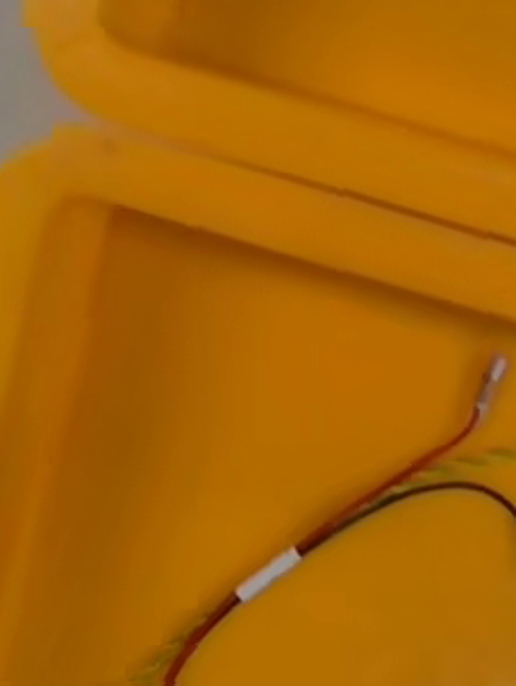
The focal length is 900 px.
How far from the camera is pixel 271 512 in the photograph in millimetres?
271

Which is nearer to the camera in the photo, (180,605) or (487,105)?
(487,105)

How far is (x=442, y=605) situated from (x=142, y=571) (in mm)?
92

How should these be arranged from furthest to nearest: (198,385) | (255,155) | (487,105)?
(198,385) > (487,105) > (255,155)

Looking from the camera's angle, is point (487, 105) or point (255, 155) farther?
point (487, 105)

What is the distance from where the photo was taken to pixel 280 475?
0.879ft

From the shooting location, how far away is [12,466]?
0.787ft

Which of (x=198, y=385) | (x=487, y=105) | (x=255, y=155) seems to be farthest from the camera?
(x=198, y=385)

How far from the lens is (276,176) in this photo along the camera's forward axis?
0.608 ft

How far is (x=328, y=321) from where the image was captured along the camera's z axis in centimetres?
25.7

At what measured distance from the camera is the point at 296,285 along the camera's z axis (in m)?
0.26

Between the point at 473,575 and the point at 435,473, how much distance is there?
3.5cm

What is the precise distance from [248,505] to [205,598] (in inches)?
1.32

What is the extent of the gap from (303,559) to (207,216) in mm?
128

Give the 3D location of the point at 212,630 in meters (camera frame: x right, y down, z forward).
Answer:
(-0.014, 0.089, 0.280)

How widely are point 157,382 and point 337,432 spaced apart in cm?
5.4

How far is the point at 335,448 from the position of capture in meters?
0.27

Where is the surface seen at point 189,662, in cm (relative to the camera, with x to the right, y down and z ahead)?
(-2.1, 9.9, 28.3)

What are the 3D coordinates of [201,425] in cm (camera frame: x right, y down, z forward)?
(-1.7, 2.4, 26.6)

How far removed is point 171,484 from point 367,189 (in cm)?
12.3

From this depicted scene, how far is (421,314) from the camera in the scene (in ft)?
0.84

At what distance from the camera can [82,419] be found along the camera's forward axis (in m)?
0.27

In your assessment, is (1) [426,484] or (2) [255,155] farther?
(1) [426,484]
